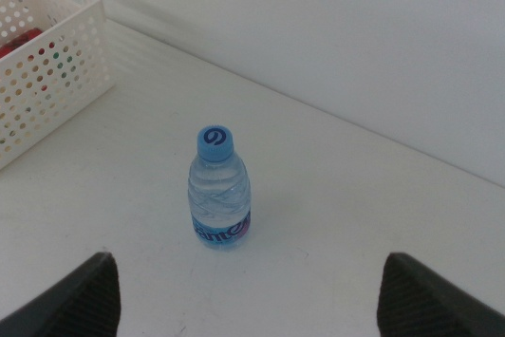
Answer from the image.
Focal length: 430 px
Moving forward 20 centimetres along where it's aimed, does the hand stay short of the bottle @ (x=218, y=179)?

yep

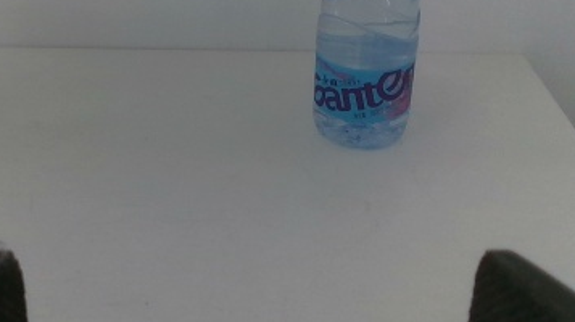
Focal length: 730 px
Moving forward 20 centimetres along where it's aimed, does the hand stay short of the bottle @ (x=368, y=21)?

yep

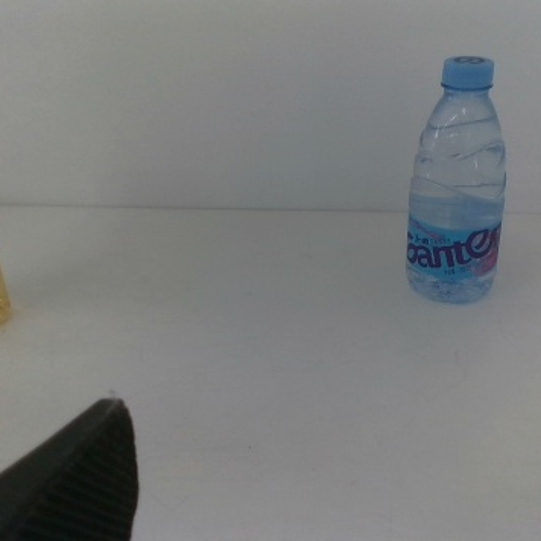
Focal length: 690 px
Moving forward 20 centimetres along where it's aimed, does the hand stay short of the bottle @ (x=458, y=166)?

yep

